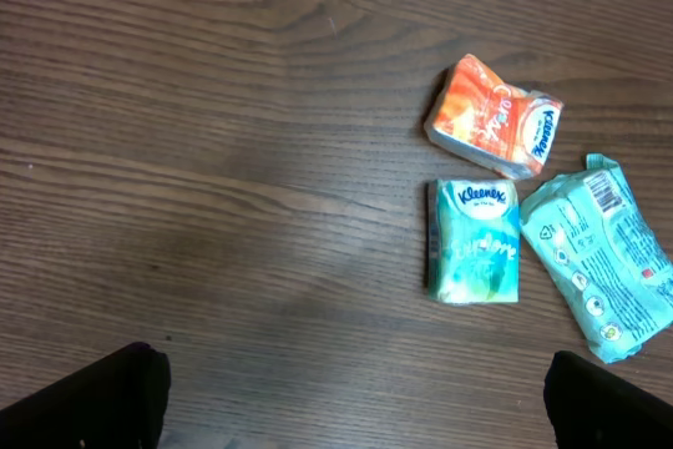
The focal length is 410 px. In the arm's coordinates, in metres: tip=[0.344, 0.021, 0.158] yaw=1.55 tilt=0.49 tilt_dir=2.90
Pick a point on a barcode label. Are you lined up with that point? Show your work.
Barcode label: at (605, 192)
Where the gripper would land: (321, 282)
Offset right in the picture ~ 0.177 m
Offset up in the picture ~ 0.059 m
Picture right, in the arm's axes = (cos(yaw), sin(yaw)) = (cos(1.55), sin(1.55)) = (0.021, 1.000)
Picture up, in the arm's axes = (-sin(yaw), cos(yaw)) = (-1.000, 0.021)
Move = offset right * picture right + offset up * picture up = 0.177 * (0.021, 1.000) + 0.059 * (-1.000, 0.021) = (-0.055, 0.178) m
Goal = tip + move = (0.344, 0.021) + (-0.055, 0.178) = (0.289, 0.199) m
Length of the move = sqrt((-0.055)**2 + 0.178**2) = 0.186 m
Lined up (within 0.02 m)? 0.186 >= 0.02, so no
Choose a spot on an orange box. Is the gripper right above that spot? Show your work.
Orange box: at (494, 120)
Where the gripper would land: (321, 282)
Offset right in the picture ~ 0.100 m
Offset up in the picture ~ 0.099 m
Picture right, in the arm's axes = (cos(yaw), sin(yaw)) = (cos(1.55), sin(1.55)) = (0.021, 1.000)
Picture up, in the arm's axes = (-sin(yaw), cos(yaw)) = (-1.000, 0.021)
Move = offset right * picture right + offset up * picture up = 0.100 * (0.021, 1.000) + 0.099 * (-1.000, 0.021) = (-0.097, 0.102) m
Goal = tip + move = (0.344, 0.021) + (-0.097, 0.102) = (0.247, 0.123) m
Length of the move = sqrt((-0.097)**2 + 0.102**2) = 0.141 m
Lined up (within 0.02 m)? 0.141 >= 0.02, so no
